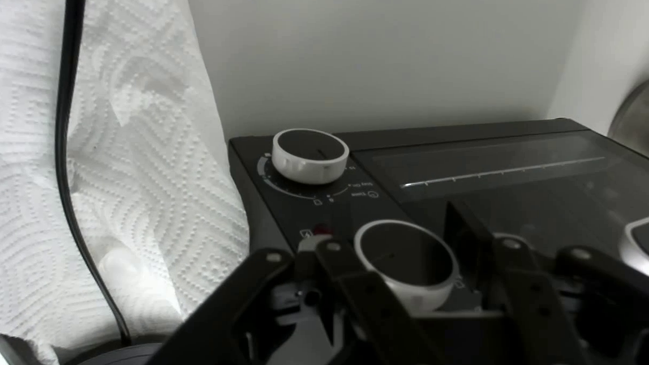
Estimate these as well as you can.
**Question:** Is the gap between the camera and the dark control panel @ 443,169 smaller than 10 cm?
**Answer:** no

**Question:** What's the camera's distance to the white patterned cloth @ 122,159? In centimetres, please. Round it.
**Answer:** about 23 cm

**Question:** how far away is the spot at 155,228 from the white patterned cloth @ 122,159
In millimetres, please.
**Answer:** about 48 mm

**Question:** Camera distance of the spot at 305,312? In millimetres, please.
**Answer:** about 120 mm

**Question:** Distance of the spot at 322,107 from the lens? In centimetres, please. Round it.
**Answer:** about 31 cm

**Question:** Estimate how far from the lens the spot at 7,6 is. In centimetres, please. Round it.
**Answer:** about 18 cm

